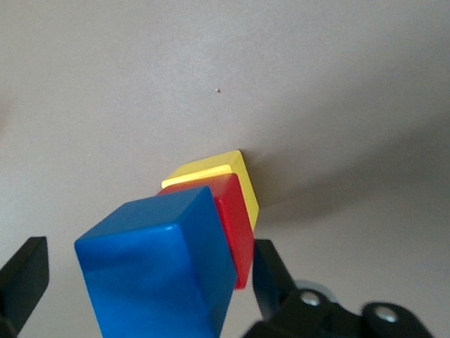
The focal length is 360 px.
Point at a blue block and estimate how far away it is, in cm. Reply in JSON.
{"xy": [155, 261], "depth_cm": 13.7}
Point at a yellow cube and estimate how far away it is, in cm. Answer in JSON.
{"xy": [225, 163], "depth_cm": 23.6}
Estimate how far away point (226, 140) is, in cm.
27.5
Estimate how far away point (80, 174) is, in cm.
31.8
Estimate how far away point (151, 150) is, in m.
0.294
